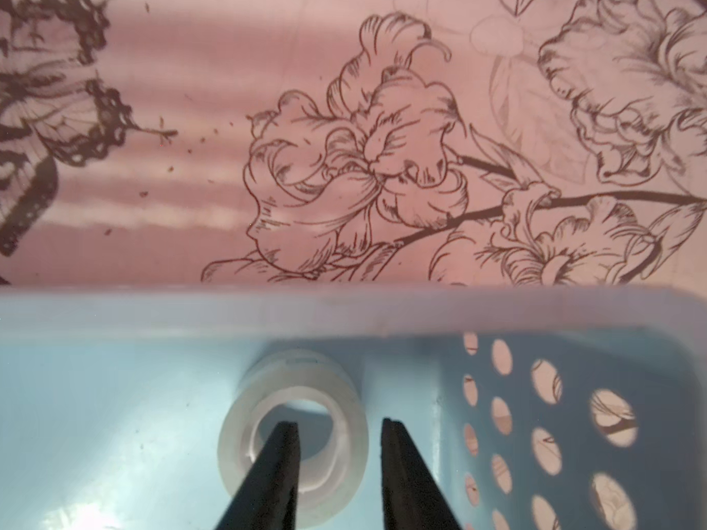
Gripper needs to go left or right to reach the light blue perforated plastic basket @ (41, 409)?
Left
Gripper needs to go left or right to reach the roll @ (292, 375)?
Left
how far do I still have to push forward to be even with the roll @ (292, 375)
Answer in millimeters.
About 19 mm
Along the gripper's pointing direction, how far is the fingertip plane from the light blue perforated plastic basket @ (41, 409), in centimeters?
About 1.7 cm
